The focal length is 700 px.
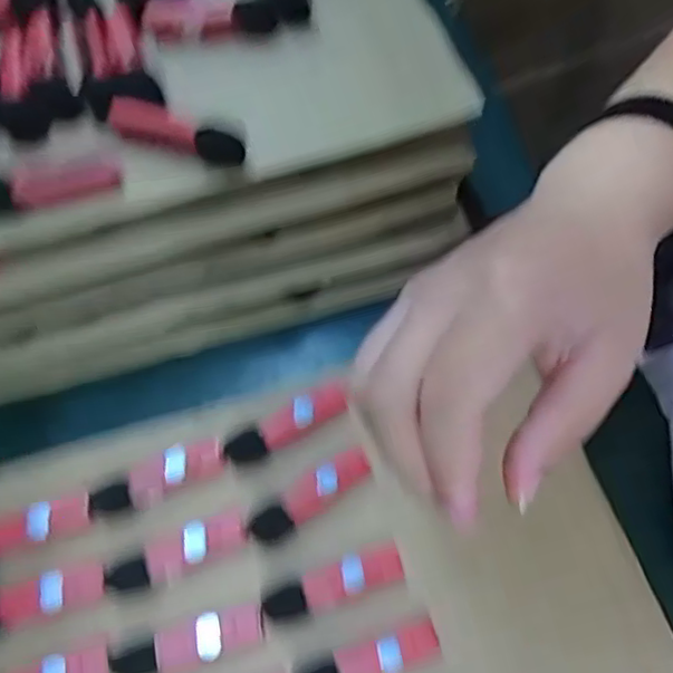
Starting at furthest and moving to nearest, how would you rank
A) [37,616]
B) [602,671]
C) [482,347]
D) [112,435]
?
[112,435] → [37,616] → [602,671] → [482,347]

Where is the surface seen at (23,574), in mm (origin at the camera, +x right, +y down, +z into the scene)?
(-142, 109, 324)

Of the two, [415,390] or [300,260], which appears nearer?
[415,390]

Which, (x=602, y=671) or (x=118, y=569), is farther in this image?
(x=118, y=569)

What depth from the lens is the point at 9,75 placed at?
14.34 inches

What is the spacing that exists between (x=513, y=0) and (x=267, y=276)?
46.2 cm

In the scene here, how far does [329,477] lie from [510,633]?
10.8cm

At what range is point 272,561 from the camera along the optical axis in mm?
318

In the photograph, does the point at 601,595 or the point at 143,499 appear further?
the point at 143,499

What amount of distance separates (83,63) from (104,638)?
0.27 metres

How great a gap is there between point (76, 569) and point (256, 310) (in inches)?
6.10

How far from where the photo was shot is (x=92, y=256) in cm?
34.3

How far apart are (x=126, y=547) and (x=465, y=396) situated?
0.665ft

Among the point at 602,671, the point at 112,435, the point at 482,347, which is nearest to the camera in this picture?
the point at 482,347

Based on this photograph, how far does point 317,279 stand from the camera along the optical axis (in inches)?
15.07

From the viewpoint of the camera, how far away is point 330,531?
322 mm

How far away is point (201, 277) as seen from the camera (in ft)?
1.20

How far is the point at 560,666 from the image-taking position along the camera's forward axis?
11.31 inches

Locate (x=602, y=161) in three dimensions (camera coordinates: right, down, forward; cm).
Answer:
(10.5, -6.9, 27.5)

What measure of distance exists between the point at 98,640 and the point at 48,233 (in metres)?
0.18

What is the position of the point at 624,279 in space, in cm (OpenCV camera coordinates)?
(9.1, -1.8, 21.6)

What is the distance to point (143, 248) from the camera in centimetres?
34.8

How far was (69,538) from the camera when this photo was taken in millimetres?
330
